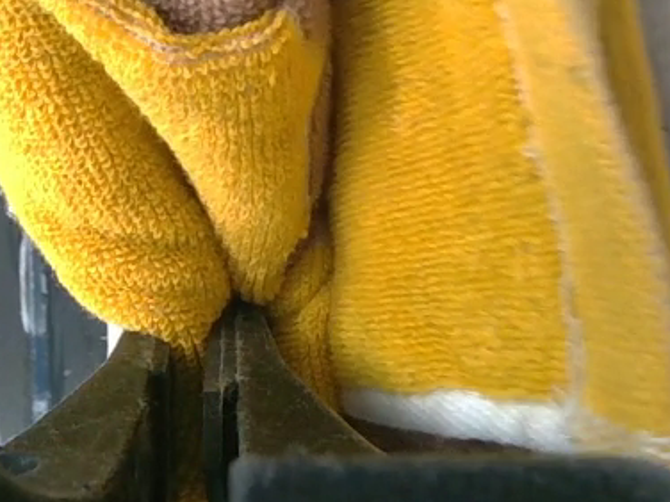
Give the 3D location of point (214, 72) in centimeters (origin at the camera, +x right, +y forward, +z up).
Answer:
(-1.5, 9.6, 2.3)

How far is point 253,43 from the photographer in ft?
0.319

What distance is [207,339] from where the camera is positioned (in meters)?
0.117

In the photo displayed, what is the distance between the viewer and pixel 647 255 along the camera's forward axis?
8.4 cm

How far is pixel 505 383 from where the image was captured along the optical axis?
0.335 ft

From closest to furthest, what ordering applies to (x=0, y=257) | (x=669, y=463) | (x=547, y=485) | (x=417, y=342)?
(x=547, y=485), (x=669, y=463), (x=417, y=342), (x=0, y=257)

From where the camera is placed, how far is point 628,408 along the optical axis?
8.8cm

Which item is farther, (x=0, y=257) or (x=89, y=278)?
(x=0, y=257)

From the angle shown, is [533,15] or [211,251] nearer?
[533,15]

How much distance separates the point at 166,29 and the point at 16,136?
2.7 cm

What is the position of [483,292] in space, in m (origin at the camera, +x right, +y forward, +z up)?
(0.019, 0.103, -0.005)

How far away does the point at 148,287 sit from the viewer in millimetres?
116

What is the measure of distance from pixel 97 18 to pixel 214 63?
0.016 m

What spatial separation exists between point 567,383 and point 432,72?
0.143 feet

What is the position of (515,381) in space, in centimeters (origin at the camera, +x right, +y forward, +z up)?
(2.2, 10.1, -1.6)

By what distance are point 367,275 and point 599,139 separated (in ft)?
0.139

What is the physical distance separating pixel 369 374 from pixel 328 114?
4.1cm

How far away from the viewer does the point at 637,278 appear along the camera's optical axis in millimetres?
85

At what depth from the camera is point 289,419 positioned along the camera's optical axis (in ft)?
0.282

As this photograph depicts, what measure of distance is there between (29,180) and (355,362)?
0.056 metres

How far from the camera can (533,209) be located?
9.6 cm

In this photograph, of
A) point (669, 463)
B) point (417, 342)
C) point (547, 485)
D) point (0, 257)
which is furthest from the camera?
point (0, 257)

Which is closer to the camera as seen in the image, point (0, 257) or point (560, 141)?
point (560, 141)
